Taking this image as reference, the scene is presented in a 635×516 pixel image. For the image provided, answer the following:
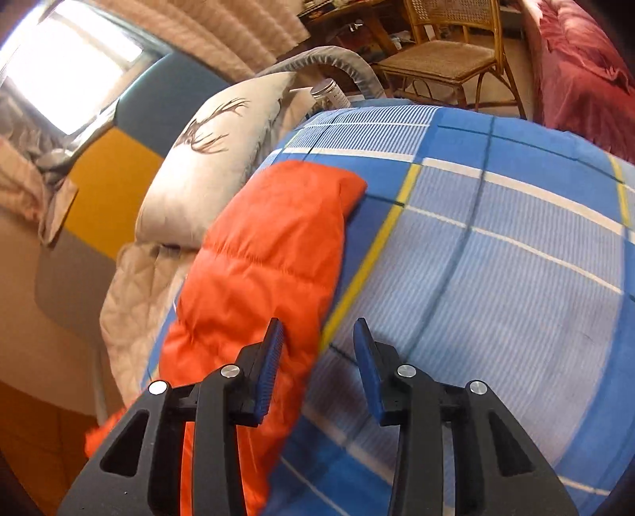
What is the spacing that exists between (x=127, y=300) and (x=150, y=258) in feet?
0.450

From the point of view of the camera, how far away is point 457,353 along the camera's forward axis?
96 mm

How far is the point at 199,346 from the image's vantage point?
15.0cm

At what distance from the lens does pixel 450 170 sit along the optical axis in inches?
5.27

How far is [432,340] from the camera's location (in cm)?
10.6

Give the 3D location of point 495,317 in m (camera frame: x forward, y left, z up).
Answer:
(0.092, -0.083, -0.024)

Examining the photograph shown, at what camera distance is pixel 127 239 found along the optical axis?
0.627m

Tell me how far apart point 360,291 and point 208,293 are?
101mm

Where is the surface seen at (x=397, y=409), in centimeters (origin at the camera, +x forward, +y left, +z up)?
(6.5, -2.5, -4.5)

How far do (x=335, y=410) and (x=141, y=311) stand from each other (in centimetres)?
65.3

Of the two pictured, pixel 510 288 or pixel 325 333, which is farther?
pixel 325 333

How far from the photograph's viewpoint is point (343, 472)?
0.317 ft

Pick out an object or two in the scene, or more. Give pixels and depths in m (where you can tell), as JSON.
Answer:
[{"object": "pale quilt", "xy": [134, 285], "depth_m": 0.545}, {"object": "white pillow", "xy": [214, 158], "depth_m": 0.423}, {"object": "blown-out window", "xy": [67, 76]}]

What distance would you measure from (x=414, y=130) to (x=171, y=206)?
0.445m

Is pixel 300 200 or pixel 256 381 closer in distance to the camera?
pixel 256 381

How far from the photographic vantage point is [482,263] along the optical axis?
0.344ft

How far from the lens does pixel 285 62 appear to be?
20.84 inches

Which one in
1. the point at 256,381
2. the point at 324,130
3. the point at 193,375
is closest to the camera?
the point at 256,381
